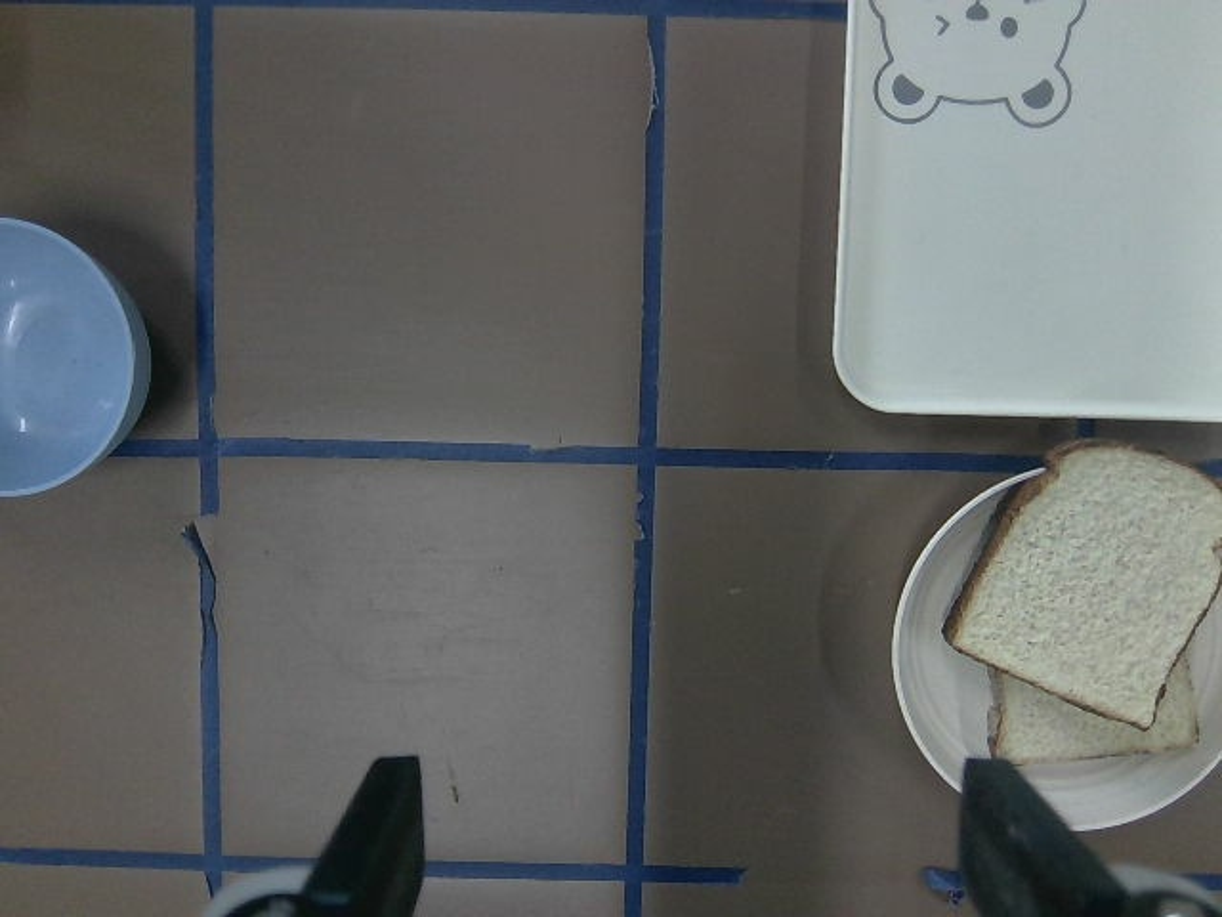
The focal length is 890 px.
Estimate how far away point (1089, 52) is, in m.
0.47
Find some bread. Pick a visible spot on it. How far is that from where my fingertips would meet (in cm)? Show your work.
Where the fingertips would meet: pixel (684, 779), depth: about 16.0 cm
Bread: pixel (1089, 591), depth: about 45.4 cm
Ahead = object depth - fingertip depth = 45.4 - 16.0 = 29.4 cm
Right of the fingertips: about 23.1 cm
Down from the fingertips: about 0.9 cm
Distance = sqrt(ahead^2 + right^2 + down^2) = sqrt(29.4^2 + 23.1^2 + 0.9^2) = 37.4 cm
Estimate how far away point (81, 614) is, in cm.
49.2
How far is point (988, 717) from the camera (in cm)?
49.2
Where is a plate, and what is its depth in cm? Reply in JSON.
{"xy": [940, 682], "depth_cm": 49.1}
